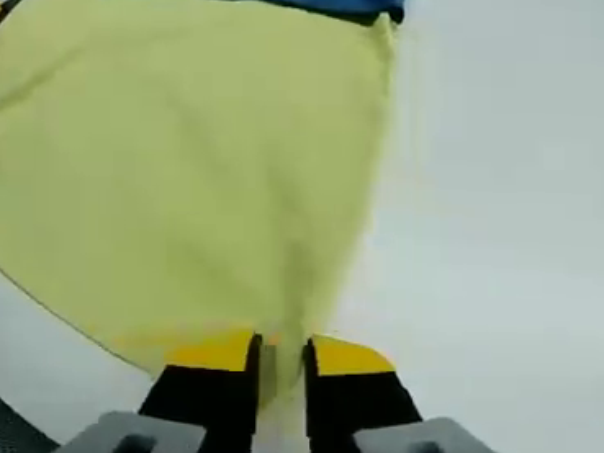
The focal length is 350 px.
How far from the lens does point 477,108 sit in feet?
0.579

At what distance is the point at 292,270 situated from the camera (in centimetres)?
13.5

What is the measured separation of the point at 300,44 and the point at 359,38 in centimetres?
4.0

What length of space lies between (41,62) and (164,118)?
14.2cm

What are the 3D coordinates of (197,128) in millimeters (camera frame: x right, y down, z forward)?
(-52, -48, 161)

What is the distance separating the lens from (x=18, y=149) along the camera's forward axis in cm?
15.2

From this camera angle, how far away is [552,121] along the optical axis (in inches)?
7.00

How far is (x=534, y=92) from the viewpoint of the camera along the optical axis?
18.8 cm

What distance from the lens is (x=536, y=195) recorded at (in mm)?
154

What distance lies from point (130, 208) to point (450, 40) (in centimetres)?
23.2

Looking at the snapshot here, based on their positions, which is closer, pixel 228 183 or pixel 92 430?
pixel 92 430

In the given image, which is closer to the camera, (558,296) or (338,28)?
(558,296)

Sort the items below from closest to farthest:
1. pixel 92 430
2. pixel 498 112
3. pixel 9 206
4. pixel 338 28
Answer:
pixel 92 430 → pixel 9 206 → pixel 498 112 → pixel 338 28

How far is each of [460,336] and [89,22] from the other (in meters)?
0.325

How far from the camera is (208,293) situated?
0.129 m

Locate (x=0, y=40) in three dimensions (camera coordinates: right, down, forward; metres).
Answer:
(-0.282, -0.164, 0.194)

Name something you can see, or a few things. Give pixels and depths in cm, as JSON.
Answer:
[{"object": "table", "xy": [550, 146], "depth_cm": 16.9}]

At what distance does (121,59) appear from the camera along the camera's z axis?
7.22 inches
